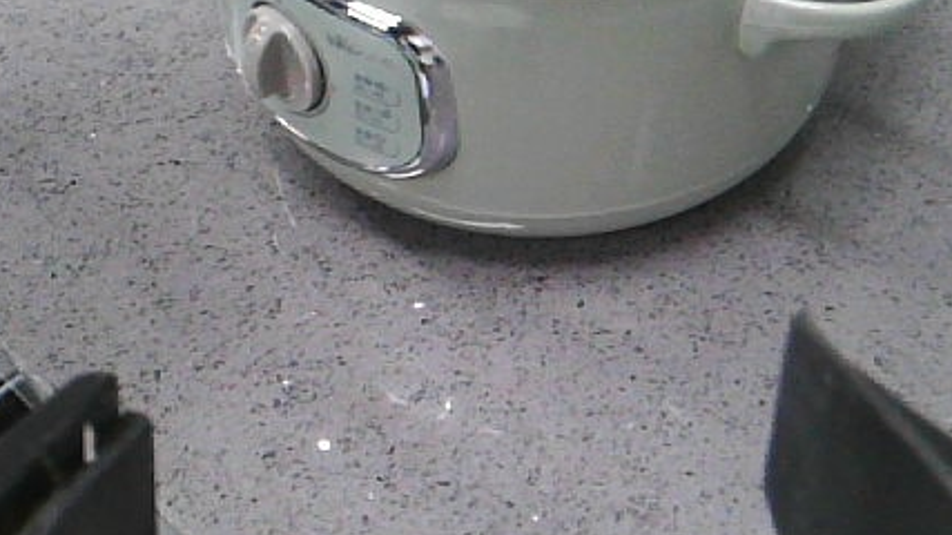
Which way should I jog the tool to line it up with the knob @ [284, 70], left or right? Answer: left
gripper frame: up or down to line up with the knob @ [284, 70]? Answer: down
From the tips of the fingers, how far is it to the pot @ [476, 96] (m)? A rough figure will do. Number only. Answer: 0.23
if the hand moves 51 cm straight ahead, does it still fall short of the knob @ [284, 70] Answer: no
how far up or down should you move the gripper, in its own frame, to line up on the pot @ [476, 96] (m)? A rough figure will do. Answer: 0.04 down
